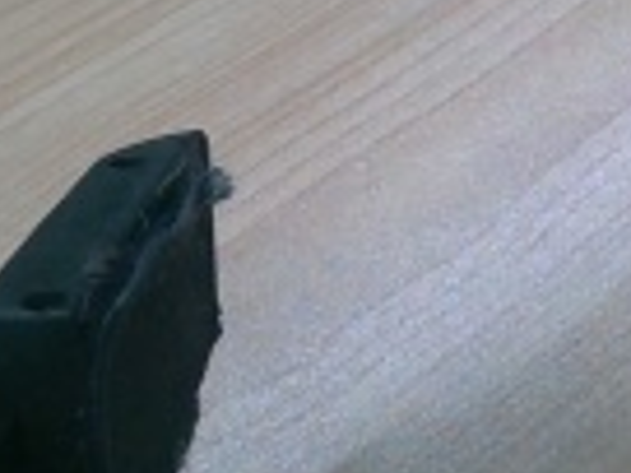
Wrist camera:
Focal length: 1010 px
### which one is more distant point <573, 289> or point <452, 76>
Point <452, 76>.

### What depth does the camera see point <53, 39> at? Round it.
17 centimetres.

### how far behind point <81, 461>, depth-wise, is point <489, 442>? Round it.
5 centimetres.

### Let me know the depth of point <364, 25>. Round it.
16 centimetres.

